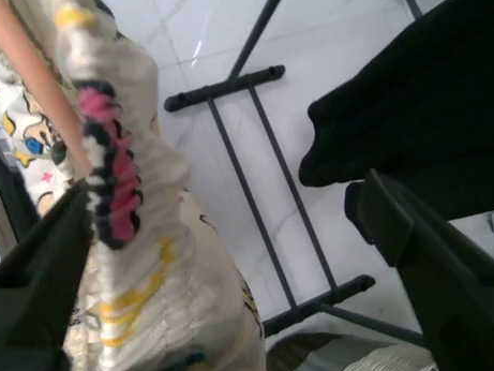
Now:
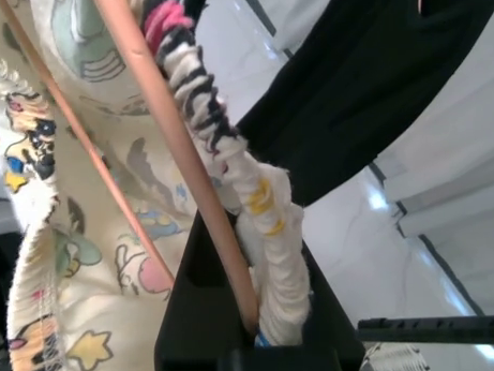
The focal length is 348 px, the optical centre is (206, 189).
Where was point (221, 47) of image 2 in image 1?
out of view
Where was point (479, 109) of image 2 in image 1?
out of view
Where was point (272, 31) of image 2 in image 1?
out of view
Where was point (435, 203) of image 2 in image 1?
out of view
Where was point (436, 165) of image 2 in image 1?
out of view
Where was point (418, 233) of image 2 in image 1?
out of view
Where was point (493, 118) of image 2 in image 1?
out of view
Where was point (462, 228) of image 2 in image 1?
out of view
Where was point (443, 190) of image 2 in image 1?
out of view
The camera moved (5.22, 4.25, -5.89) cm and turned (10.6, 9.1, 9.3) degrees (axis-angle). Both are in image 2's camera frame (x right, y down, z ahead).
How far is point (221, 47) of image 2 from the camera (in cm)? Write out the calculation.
Same point in image 1: out of view, so can't triangulate
Estimated depth ≈ 147.4 cm
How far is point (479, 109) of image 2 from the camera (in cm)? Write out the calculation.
Same point in image 1: out of view, so can't triangulate
Estimated depth ≈ 103.6 cm
